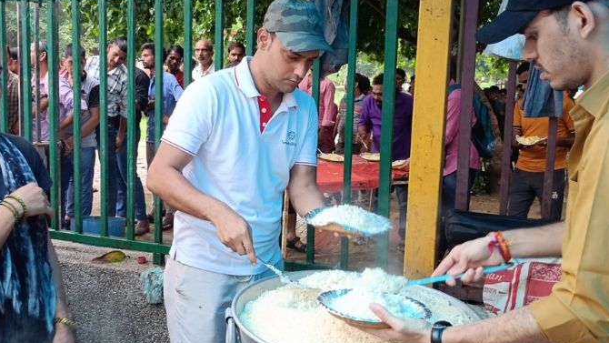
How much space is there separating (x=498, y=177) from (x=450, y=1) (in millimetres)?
8277

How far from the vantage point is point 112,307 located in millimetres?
4457

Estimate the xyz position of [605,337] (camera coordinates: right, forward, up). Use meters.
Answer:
(0.68, 1.34, -0.37)

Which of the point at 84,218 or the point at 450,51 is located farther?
the point at 84,218

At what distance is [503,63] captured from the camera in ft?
47.8

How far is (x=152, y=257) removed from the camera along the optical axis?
493cm

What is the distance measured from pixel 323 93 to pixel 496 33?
691cm

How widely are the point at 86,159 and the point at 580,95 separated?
5825 millimetres

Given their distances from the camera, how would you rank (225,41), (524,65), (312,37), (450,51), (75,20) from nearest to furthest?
(312,37) < (450,51) < (75,20) < (524,65) < (225,41)

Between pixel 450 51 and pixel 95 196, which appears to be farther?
pixel 95 196

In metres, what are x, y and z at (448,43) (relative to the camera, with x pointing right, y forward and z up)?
(0.75, 3.03, 0.67)

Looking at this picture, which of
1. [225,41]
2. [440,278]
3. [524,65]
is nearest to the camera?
[440,278]

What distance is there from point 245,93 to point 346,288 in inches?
34.3

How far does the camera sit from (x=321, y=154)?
5947 mm

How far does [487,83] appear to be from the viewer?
152ft

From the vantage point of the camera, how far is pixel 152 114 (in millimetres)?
6537

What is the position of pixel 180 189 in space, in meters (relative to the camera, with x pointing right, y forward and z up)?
(-0.45, 2.10, -0.07)

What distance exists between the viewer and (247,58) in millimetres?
2421

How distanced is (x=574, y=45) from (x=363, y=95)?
27.9 ft

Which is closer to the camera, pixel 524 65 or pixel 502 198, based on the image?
pixel 502 198

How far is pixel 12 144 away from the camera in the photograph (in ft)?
6.68

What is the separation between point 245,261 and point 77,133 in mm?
2434

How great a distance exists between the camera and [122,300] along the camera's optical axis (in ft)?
14.6
